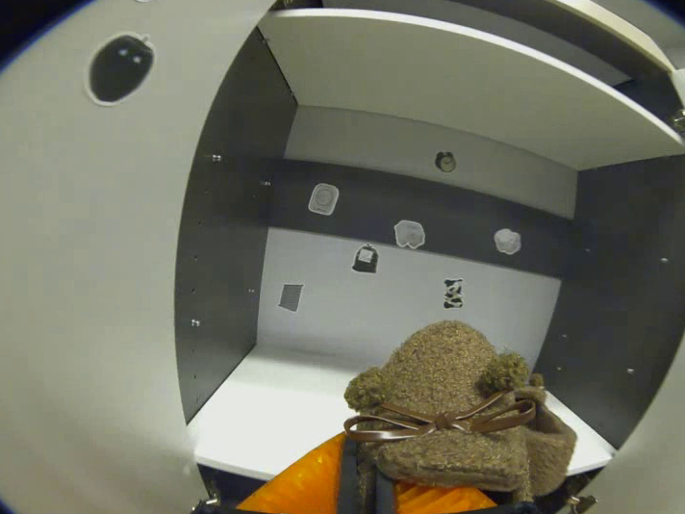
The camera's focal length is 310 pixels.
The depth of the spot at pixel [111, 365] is 13 cm.
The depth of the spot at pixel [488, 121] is 38 cm.
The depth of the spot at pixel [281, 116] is 38 cm.
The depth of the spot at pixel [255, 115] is 29 cm.
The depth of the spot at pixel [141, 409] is 15 cm.
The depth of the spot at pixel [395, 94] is 37 cm.
